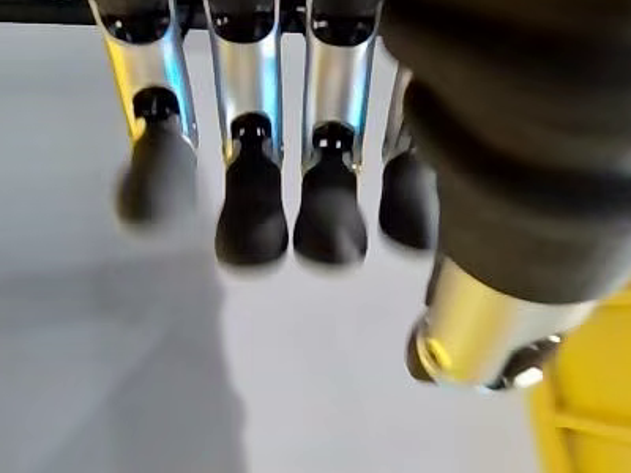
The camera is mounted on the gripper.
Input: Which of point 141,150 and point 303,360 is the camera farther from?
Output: Point 303,360, by depth.
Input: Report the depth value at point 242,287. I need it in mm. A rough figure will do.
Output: Roughly 762 mm.
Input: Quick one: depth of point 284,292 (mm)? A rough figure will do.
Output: It's roughly 788 mm from the lens.
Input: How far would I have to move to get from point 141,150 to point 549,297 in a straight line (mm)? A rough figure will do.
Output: 115 mm or so.
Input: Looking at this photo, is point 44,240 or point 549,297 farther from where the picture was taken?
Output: Point 44,240 is deeper.
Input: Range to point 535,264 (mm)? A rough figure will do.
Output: It's about 81 mm away.
